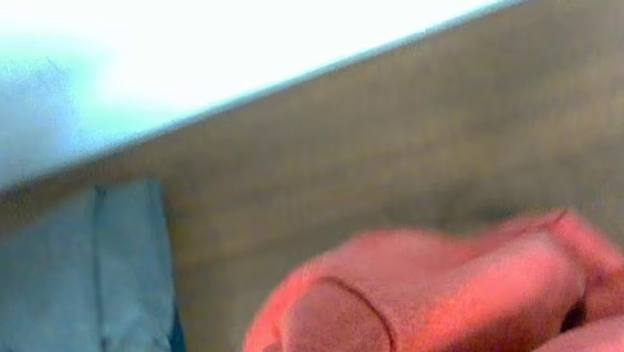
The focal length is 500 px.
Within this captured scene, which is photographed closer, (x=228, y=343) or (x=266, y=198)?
(x=228, y=343)

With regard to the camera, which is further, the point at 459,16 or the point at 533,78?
the point at 459,16

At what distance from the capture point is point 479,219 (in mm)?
393

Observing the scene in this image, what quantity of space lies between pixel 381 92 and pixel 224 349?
0.270 metres

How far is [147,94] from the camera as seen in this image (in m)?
0.476

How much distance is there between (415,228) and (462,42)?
174 mm

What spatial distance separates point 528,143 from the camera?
1.309 feet

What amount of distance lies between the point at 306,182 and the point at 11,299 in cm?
27.7

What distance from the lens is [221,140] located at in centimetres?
50.2

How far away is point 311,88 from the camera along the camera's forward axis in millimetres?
486

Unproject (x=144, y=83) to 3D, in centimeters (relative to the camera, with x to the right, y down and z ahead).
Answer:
(-15.0, -8.2, 45.8)

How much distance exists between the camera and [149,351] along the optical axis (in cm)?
37.6

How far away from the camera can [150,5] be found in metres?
0.377

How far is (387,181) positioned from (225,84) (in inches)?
7.23

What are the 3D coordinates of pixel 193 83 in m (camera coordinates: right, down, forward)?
(-0.110, -0.086, 0.475)

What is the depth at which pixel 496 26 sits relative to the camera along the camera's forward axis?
440mm

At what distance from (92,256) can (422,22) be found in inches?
14.14

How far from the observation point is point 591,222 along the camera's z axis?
0.364 m

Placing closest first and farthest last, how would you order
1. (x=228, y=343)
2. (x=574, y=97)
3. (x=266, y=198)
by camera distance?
(x=574, y=97) < (x=228, y=343) < (x=266, y=198)

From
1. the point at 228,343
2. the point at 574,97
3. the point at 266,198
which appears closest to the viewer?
the point at 574,97

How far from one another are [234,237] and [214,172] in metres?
0.072

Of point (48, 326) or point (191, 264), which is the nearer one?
point (48, 326)

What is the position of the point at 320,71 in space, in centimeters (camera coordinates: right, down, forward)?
(0.9, -10.0, 48.8)
